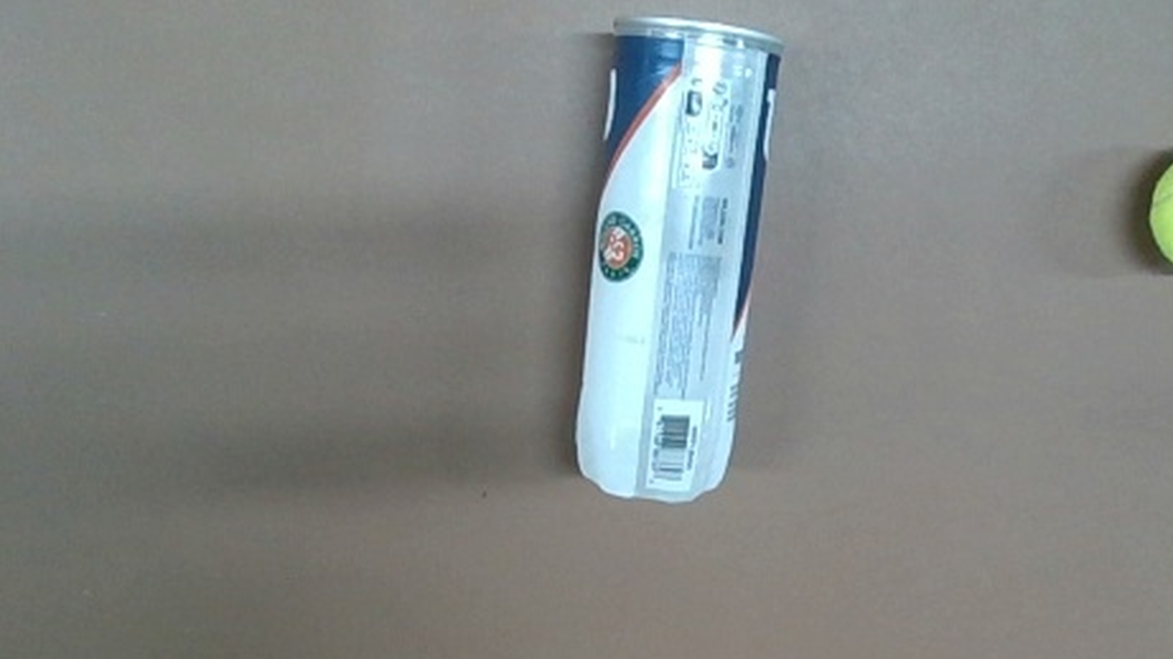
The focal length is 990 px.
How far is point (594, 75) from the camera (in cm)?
46.5
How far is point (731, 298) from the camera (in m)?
0.442
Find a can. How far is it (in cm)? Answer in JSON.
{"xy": [693, 82], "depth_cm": 40.6}
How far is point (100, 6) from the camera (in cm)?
43.0
